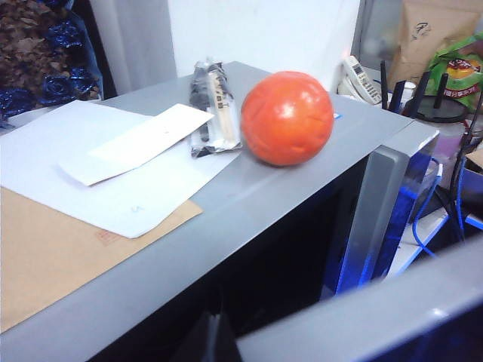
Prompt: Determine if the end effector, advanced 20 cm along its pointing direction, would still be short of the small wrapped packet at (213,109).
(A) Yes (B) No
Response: (A)

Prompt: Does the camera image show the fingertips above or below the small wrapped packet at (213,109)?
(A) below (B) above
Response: (A)

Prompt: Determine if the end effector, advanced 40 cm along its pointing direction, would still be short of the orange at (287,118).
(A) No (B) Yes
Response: (A)

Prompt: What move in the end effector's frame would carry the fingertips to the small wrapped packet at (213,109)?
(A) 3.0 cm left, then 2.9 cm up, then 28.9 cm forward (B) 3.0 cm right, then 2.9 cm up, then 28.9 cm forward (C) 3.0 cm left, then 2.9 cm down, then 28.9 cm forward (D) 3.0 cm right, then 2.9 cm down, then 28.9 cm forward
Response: (C)

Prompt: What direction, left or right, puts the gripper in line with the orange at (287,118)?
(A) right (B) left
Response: (A)

